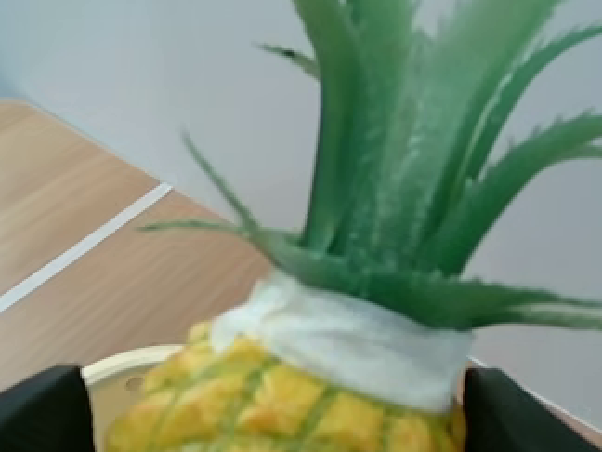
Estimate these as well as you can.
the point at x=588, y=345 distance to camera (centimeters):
38.9
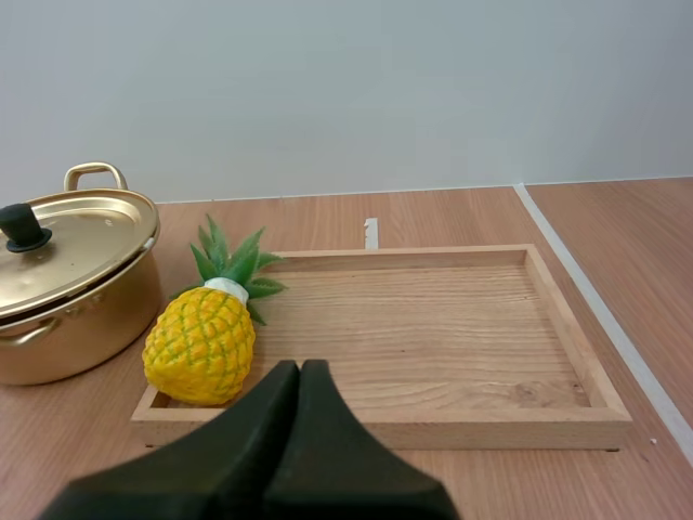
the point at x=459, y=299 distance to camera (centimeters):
31.0
